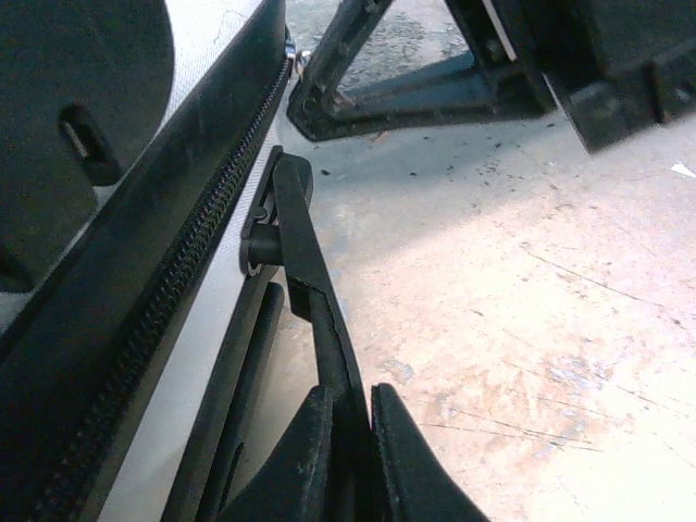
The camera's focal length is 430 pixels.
Does the spot at pixel (582, 355) or the spot at pixel (387, 124) sit farther from the camera?
spot at pixel (582, 355)
Give me the range from the camera to the spot at pixel (134, 342). Measure in cm.
7.0
Depth estimate for the spot at pixel (431, 256), please. Measure in cm.
21.4
Check: the spot at pixel (520, 273) nearer than 10 centimetres to camera? Reply YES or NO.
NO
Depth reading at the spot at pixel (412, 116)? Measure in cm.
13.3
